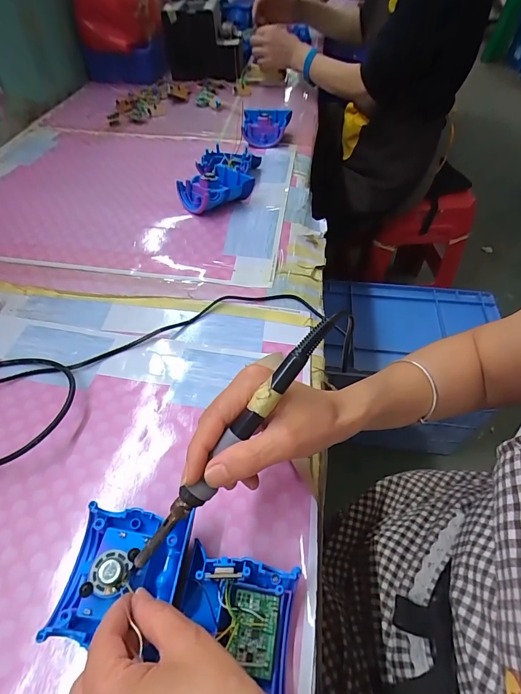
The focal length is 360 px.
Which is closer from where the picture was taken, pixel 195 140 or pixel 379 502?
pixel 379 502

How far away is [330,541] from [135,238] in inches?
18.74

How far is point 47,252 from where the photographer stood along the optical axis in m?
0.497

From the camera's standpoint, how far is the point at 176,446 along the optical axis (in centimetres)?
33.0

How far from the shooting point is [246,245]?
50.1 centimetres

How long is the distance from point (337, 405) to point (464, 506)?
24.3cm

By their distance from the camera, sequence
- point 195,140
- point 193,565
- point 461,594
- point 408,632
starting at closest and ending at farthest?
point 193,565 → point 461,594 → point 408,632 → point 195,140

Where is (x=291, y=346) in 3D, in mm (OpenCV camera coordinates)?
(36, 0, 409)

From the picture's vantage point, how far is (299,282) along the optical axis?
475 mm

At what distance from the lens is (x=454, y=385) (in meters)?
0.344

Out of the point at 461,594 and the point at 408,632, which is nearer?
the point at 461,594

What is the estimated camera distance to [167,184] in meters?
0.591

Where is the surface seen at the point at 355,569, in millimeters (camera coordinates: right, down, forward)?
(116, 271, 434)

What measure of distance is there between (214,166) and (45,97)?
59.5cm

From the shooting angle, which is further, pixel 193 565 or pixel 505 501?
pixel 193 565

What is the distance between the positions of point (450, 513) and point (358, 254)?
3.714ft

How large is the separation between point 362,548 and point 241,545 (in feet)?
0.758

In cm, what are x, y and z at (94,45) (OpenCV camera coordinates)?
(-38.5, -70.0, 82.5)

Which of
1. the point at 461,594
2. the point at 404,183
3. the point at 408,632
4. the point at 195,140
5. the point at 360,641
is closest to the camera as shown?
the point at 461,594

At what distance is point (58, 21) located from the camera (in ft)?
2.477

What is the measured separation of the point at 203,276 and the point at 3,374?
0.821 feet

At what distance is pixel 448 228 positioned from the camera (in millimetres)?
1102

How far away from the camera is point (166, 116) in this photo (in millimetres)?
765
